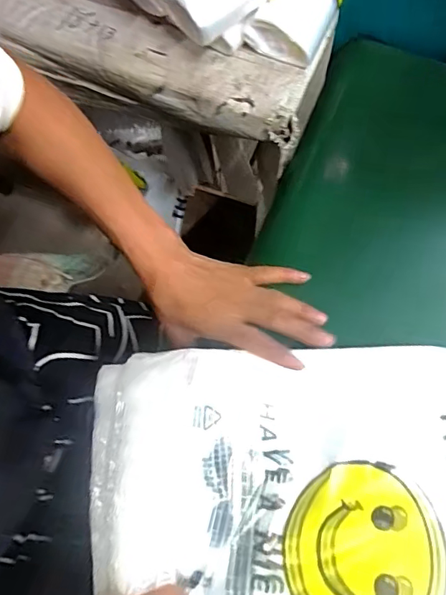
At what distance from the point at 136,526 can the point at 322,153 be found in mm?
410

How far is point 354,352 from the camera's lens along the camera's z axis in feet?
1.347

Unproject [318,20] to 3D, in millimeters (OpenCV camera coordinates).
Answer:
(113, -327, 496)

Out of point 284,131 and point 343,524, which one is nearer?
point 343,524

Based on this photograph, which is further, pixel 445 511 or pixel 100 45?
pixel 100 45

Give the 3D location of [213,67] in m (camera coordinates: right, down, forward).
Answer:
(-0.010, -0.271, 0.512)

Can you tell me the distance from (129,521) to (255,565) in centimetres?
10.4

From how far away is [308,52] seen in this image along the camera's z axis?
49.6 cm

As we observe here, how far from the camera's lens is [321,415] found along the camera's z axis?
1.327ft

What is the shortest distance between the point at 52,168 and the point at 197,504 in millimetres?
290

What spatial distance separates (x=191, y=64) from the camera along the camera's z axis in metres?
0.514

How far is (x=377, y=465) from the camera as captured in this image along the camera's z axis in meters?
0.383

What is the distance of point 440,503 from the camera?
37.3 centimetres

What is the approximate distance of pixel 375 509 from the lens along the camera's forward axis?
14.94 inches

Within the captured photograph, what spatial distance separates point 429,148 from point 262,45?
0.231 meters

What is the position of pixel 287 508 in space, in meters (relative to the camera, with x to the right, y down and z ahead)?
(0.053, 0.161, 0.392)

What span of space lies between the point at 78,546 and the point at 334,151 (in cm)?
49.7

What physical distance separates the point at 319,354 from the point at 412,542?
0.151 m

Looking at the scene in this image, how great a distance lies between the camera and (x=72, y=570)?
19.93 inches

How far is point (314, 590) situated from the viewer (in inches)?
14.73
